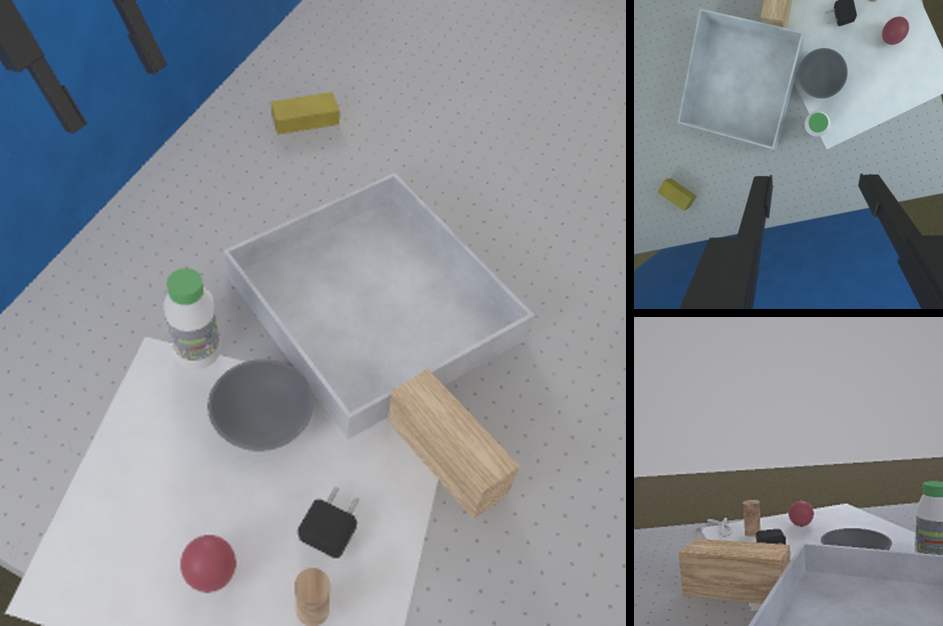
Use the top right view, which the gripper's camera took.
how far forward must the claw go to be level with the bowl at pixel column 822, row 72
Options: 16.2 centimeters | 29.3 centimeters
29.3 centimeters
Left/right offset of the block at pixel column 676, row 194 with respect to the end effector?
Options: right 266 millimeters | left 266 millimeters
left 266 millimeters
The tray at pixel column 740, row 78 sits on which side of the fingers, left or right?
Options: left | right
left
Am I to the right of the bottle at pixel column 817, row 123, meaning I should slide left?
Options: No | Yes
No
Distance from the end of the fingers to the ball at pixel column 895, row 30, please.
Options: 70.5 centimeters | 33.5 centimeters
33.5 centimeters
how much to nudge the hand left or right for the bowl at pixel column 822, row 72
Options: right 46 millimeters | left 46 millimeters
right 46 millimeters
